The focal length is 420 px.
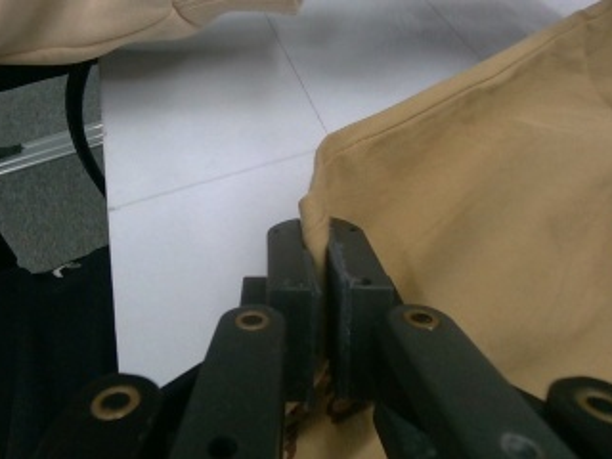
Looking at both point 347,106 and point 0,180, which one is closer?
point 347,106

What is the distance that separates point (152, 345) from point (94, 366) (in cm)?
11.5

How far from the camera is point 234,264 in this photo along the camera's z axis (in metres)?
0.166

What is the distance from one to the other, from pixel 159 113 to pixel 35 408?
0.173 metres

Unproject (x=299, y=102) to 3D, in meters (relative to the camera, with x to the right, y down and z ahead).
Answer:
(-0.004, -0.065, 0.213)

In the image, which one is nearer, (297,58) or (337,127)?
(337,127)

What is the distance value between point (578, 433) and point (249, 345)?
1.80 inches

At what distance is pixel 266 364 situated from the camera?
0.062 meters

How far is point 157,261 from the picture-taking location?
16.6 cm

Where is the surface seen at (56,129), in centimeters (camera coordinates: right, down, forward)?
(-71.0, -28.6, 112.0)

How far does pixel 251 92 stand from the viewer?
218 mm

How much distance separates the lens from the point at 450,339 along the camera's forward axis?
0.069m

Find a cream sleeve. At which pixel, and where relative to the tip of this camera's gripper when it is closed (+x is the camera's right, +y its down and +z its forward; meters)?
(12,29), offset (-0.137, -0.102, 0.070)

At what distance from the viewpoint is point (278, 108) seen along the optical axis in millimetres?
211

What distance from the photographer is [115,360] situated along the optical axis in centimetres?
23.9

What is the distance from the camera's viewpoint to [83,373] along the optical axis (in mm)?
230

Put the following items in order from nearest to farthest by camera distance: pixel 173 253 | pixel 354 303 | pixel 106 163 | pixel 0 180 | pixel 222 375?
pixel 222 375
pixel 354 303
pixel 173 253
pixel 106 163
pixel 0 180

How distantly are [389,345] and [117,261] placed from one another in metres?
0.132
